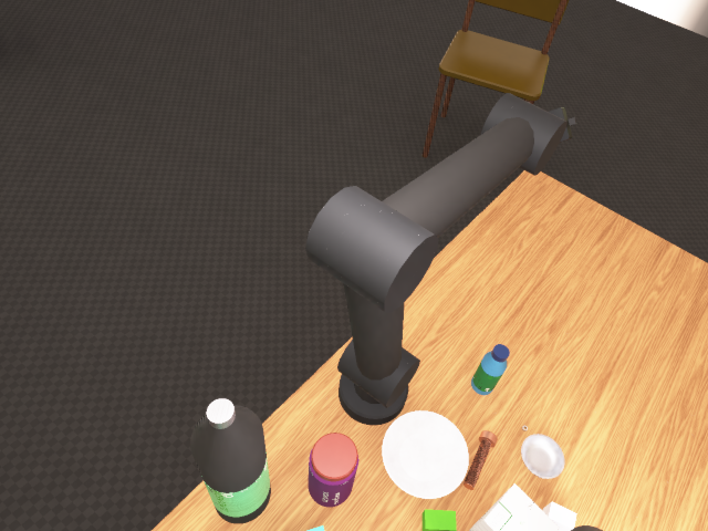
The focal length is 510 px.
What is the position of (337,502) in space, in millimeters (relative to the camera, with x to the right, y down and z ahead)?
(-25, 375, 812)

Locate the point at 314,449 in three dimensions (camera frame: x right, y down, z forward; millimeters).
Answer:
(-56, 268, 751)

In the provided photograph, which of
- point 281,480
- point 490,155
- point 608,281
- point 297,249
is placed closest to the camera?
point 490,155

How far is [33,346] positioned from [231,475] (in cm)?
130.7

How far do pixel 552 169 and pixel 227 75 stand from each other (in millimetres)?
1744

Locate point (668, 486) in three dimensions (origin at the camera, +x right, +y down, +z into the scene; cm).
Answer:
(57.1, 40.1, 88.4)

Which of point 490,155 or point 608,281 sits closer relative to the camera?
point 490,155

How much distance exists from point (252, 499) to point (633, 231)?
1.15m

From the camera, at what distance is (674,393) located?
100.9 cm

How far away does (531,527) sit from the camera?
0.64 m

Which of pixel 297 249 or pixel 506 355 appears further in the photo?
pixel 297 249

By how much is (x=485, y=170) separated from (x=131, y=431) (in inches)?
51.26

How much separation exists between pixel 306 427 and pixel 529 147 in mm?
602

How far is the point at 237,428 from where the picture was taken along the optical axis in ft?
2.02

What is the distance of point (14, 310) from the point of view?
1728 mm

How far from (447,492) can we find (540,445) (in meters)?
0.21

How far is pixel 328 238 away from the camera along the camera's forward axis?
0.52 metres

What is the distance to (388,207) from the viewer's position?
1.772 feet

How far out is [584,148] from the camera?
8.587ft

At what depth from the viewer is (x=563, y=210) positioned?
4.424 feet

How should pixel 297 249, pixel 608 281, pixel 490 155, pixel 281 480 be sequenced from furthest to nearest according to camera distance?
pixel 297 249
pixel 608 281
pixel 281 480
pixel 490 155

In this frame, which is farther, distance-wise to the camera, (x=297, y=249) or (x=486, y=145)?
(x=297, y=249)

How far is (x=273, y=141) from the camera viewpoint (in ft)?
7.92
